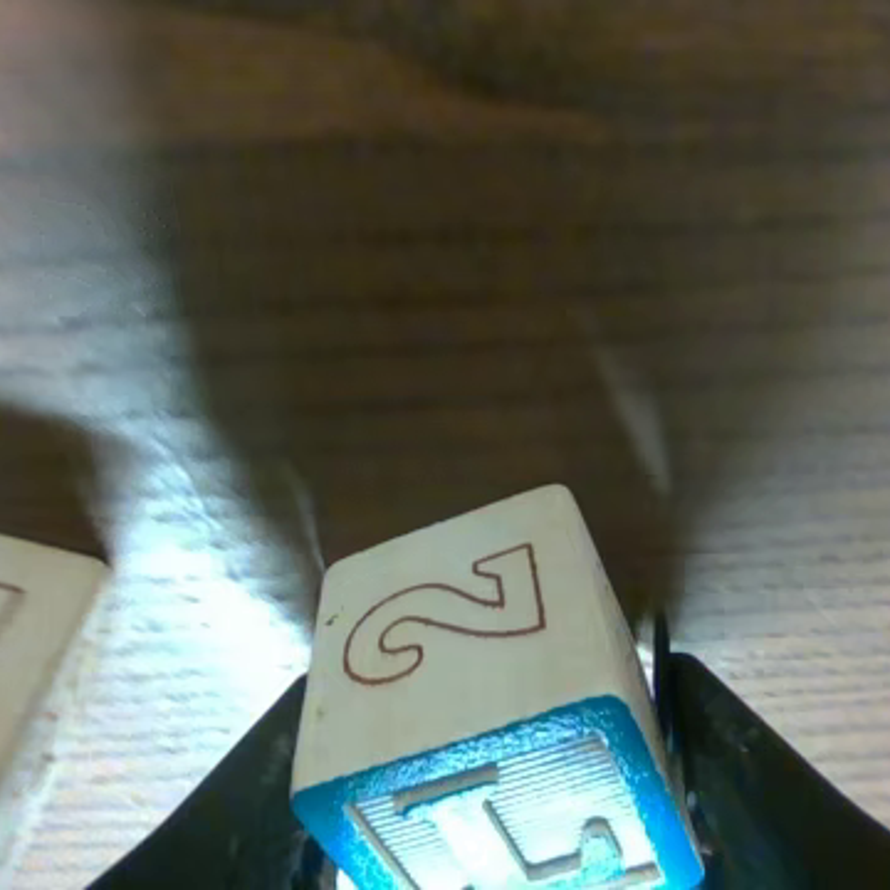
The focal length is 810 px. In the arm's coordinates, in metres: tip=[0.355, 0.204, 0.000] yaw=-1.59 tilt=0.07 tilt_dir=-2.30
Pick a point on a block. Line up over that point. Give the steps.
Block: at (478, 745)
Spot straight below the gripper: (477, 736)
Offset right in the image ≈ 0.000 m
Offset up in the image ≈ 0.019 m
Image right, in the arm's axes = (cos(yaw), sin(yaw)) = (cos(-1.59), sin(-1.59)) = (-0.019, -1.000)
Image up, in the arm's axes = (-sin(yaw), cos(yaw)) = (1.000, -0.019)
Move = offset right × image right + offset up × image up = 0.000 × (-0.019, -1.000) + 0.019 × (1.000, -0.019) = (0.019, 0.000) m
New position = tip + move = (0.355, 0.204) + (0.019, 0.000) = (0.374, 0.204) m
Distance to move = √(0.019² + 0.000²) = 0.019 m
Lined up to begin with (within 0.02 m)? 0.019 < 0.02, so yes
